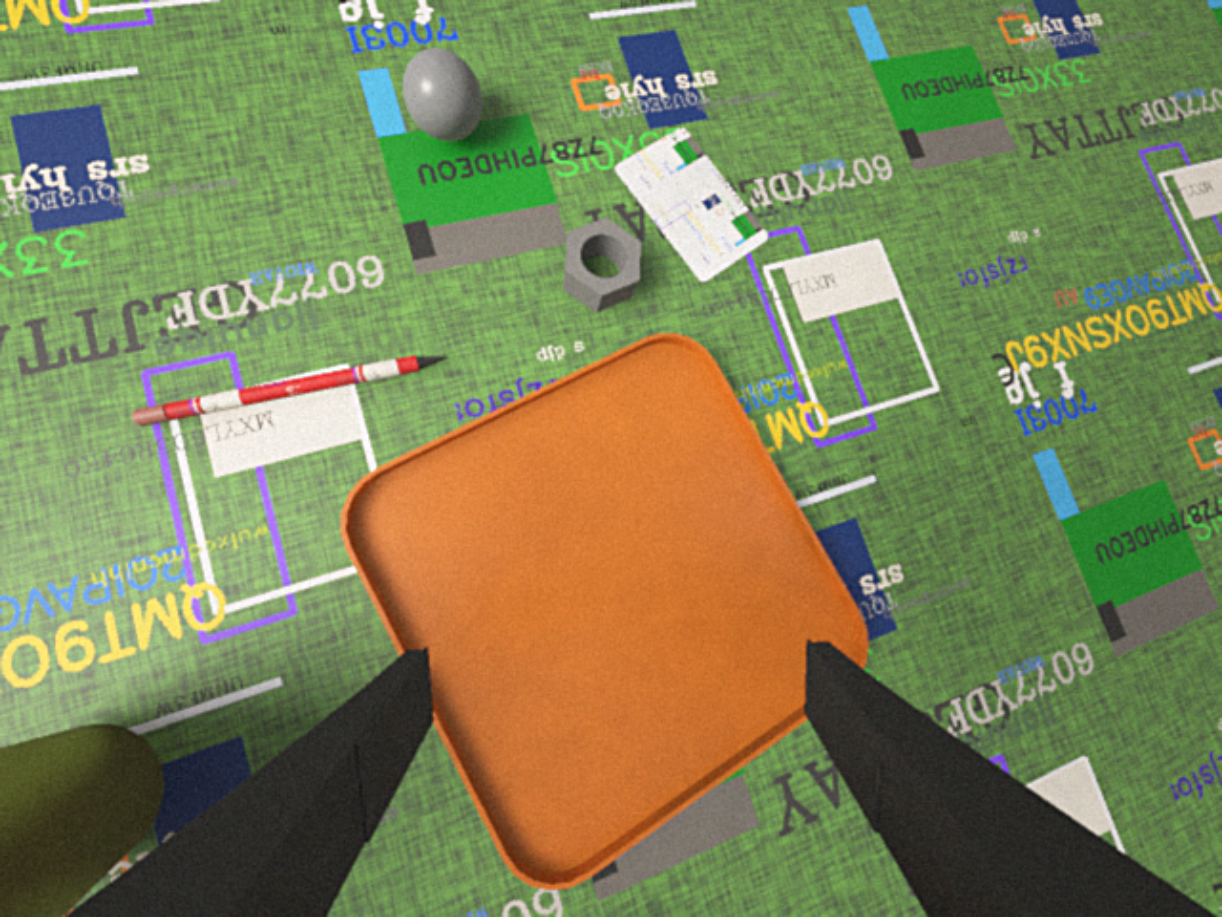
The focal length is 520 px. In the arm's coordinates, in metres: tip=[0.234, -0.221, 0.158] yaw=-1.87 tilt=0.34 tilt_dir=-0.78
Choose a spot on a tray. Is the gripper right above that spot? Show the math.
Tray: at (600, 600)
Going straight down, the gripper lands at: (565, 599)
Gap right in the image ≈ 0.018 m
Gap up in the image ≈ -0.001 m
Image right, in the arm's axes = (cos(yaw), sin(yaw)) = (cos(-1.87), sin(-1.87)) = (-0.295, -0.956)
Image up, in the arm's axes = (-sin(yaw), cos(yaw)) = (0.956, -0.295)
Move = gap right × image right + gap up × image up = 0.018 × (-0.295, -0.956) + (-0.001) × (0.956, -0.295) = (-0.006, -0.017) m
Goal = tip + move = (0.234, -0.221) + (-0.006, -0.017) = (0.228, -0.238) m
Length of the move = √((-0.006)² + (-0.017)²) = 0.018 m
Lined up (within 0.02 m)? 0.018 < 0.02, so yes
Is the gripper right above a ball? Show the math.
Ball: at (442, 94)
Going straight down, the gripper lands at: (565, 599)
Gap right in the image ≈ -0.061 m
Gap up in the image ≈ 0.247 m
Image right, in the arm's axes = (cos(yaw), sin(yaw)) = (cos(-1.87), sin(-1.87)) = (-0.295, -0.956)
Image up, in the arm's axes = (-sin(yaw), cos(yaw)) = (0.956, -0.295)
Move = gap right × image right + gap up × image up = -0.061 × (-0.295, -0.956) + 0.247 × (0.956, -0.295) = (0.254, -0.015) m
Goal = tip + move = (0.234, -0.221) + (0.254, -0.015) = (0.488, -0.236) m
Length of the move = √(0.254² + (-0.015)²) = 0.254 m
Lined up (within 0.02 m)? 0.254 ≥ 0.02, so no
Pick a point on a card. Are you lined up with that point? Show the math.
Card: at (692, 203)
Going straight down, the gripper lands at: (565, 599)
Gap right in the image ≈ 0.077 m
Gap up in the image ≈ 0.223 m
Image right, in the arm's axes = (cos(yaw), sin(yaw)) = (cos(-1.87), sin(-1.87)) = (-0.295, -0.956)
Image up, in the arm's axes = (-sin(yaw), cos(yaw)) = (0.956, -0.295)
Move = gap right × image right + gap up × image up = 0.077 × (-0.295, -0.956) + 0.223 × (0.956, -0.295) = (0.190, -0.139) m
Goal = tip + move = (0.234, -0.221) + (0.190, -0.139) = (0.424, -0.360) m
Length of the move = √(0.190² + (-0.139)²) = 0.235 m
Lined up (within 0.02 m)? 0.235 ≥ 0.02, so no
